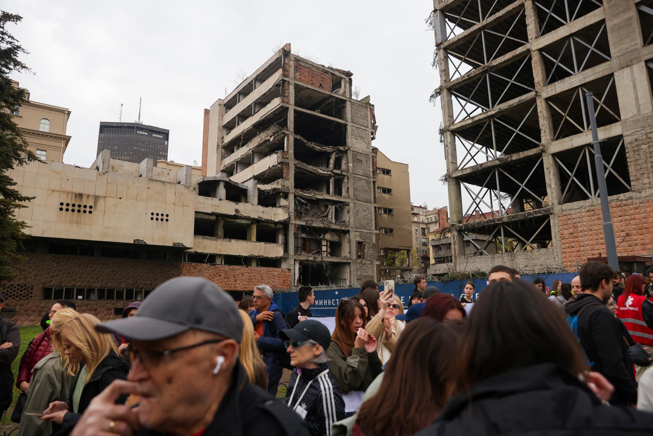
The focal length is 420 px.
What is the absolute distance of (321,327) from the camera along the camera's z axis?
361cm

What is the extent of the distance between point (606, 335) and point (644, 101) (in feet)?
89.1

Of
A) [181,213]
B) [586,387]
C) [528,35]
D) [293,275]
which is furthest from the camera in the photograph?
[293,275]

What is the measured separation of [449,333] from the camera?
2328mm

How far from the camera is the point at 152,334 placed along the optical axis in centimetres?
152

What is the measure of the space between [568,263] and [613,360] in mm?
26154

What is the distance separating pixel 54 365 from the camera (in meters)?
4.05

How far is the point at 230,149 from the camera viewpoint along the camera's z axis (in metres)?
57.1

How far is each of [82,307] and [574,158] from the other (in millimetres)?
38241

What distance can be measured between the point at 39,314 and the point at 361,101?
40261mm

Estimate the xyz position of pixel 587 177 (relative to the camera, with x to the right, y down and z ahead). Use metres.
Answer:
(20.29, -3.17, 32.84)

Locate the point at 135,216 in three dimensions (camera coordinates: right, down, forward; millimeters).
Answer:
(-15226, -108, 33688)

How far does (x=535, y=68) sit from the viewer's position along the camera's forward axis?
3006 centimetres

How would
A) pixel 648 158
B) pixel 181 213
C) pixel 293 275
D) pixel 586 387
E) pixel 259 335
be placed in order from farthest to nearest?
pixel 293 275 > pixel 181 213 > pixel 648 158 > pixel 259 335 > pixel 586 387

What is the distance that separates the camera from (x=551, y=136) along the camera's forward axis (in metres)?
29.0

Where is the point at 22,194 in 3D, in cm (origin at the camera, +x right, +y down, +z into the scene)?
(-2167, -170, 3009)

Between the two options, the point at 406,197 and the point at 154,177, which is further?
the point at 406,197

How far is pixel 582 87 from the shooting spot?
2753 cm

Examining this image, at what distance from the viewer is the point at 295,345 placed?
11.5 feet

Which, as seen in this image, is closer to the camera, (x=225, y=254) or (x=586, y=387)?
(x=586, y=387)

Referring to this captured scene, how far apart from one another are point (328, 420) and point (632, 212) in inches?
1096

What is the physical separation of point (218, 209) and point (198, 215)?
1923 millimetres
